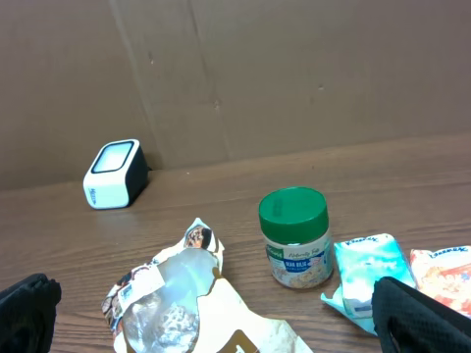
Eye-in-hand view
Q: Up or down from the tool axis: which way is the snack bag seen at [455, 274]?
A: Down
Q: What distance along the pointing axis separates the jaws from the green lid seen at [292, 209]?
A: About 0.19 m
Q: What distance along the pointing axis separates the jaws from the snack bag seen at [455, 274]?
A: About 0.11 m
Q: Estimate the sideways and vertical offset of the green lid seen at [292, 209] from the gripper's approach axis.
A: Right: 0.07 m / down: 0.08 m
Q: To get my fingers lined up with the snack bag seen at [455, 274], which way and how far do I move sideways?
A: Right: 0.17 m
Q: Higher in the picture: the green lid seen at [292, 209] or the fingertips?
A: The green lid seen at [292, 209]
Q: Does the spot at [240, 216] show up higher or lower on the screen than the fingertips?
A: Higher
